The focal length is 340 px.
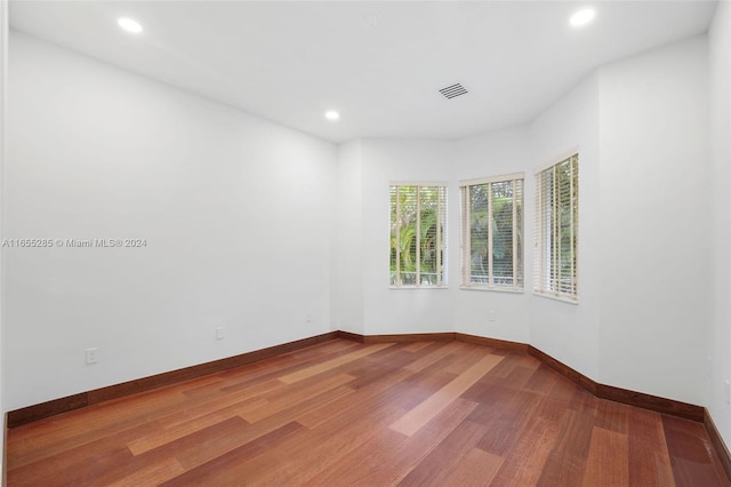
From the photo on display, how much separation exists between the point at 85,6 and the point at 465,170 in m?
4.18

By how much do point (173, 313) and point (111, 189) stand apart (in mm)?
1240

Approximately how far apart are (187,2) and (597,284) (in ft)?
12.5

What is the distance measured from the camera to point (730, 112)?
6.77 ft

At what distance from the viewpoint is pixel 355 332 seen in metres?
4.83

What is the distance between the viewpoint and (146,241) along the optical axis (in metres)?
3.14

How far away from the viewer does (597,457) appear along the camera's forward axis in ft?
6.95

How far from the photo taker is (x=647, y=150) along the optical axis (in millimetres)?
2758

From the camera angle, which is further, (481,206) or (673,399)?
(481,206)

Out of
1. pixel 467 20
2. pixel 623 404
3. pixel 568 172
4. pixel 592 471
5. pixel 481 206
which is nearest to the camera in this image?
pixel 592 471

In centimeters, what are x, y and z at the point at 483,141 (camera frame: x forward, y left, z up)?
(466, -161, 139)

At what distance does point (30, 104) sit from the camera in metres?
2.54

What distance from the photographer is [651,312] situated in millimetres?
2736

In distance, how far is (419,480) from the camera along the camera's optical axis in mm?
1891

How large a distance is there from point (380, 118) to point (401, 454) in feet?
11.4

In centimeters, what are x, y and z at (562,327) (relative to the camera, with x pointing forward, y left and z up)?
(354, -204, -87)

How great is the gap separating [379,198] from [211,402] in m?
3.17

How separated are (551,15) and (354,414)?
3.21 m

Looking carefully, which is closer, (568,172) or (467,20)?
(467,20)

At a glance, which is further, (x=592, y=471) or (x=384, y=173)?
(x=384, y=173)

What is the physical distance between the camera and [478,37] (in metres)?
2.58

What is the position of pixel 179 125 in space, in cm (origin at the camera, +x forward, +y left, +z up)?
(339, 184, 117)

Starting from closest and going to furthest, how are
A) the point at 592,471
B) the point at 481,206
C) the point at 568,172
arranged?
the point at 592,471 < the point at 568,172 < the point at 481,206
